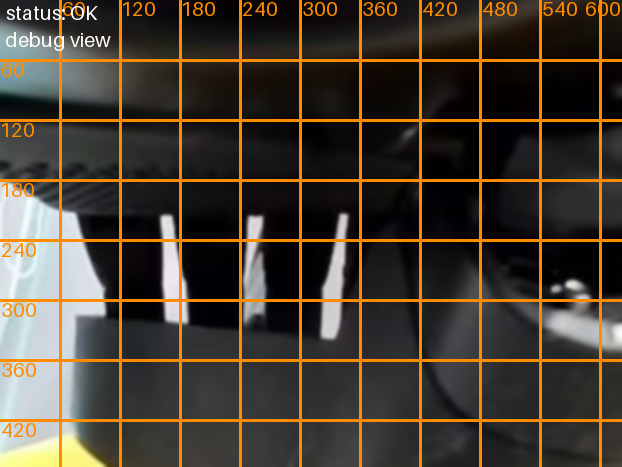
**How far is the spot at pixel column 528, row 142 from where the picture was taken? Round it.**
about 7 cm

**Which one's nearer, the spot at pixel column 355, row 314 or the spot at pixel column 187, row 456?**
the spot at pixel column 355, row 314

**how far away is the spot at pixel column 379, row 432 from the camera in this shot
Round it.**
about 7 cm

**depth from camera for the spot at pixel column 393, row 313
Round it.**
about 7 cm

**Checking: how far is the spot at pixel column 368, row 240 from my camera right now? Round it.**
about 8 cm

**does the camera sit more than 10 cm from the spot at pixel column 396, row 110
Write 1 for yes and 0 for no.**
0

